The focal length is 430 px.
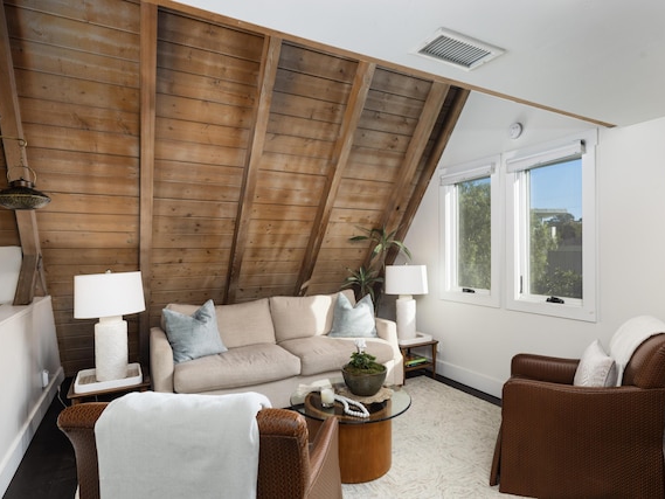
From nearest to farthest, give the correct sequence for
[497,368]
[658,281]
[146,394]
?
[146,394]
[658,281]
[497,368]

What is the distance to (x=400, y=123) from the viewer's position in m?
3.80

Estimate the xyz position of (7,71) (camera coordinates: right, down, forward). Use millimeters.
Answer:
(-1837, -1005, 2474)

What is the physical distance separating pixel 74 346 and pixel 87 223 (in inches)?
53.4

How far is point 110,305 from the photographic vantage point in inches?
112

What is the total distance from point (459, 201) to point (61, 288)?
3606 millimetres

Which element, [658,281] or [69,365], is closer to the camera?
[658,281]

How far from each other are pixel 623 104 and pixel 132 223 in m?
3.44

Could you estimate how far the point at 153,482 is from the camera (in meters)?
1.22

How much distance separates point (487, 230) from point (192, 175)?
2.55 meters

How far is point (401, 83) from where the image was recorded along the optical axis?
3.53 meters

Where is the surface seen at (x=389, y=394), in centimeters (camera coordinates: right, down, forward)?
(35, 89, 265)

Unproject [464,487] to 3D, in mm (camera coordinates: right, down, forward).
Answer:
(719, 1296, 2326)

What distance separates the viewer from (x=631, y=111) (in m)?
2.47

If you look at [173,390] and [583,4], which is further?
[173,390]

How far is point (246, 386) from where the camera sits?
3.24 m

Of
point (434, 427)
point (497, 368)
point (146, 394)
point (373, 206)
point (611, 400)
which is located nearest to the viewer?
point (146, 394)

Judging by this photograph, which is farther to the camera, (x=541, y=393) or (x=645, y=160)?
(x=645, y=160)

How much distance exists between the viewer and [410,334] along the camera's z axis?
4.11 m

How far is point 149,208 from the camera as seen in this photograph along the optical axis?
327cm

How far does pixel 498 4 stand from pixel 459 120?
2661mm

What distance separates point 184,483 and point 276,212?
9.32 feet

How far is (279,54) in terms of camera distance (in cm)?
287
